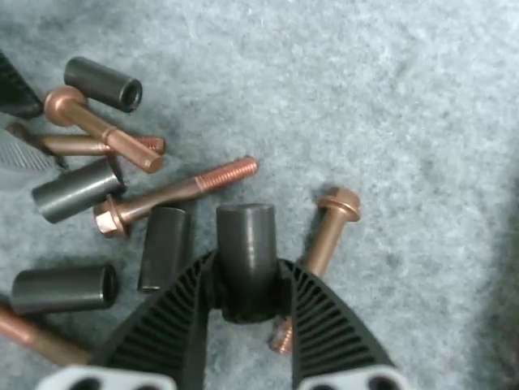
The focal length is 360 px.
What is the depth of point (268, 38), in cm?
21.0
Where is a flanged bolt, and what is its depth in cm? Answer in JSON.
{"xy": [326, 234], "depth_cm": 15.6}
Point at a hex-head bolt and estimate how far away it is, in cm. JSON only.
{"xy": [174, 191], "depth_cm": 16.1}
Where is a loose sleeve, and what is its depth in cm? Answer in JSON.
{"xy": [164, 248], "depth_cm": 14.6}
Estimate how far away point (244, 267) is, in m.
0.117
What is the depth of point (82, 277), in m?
0.139
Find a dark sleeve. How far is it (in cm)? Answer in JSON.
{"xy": [245, 239], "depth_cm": 11.7}
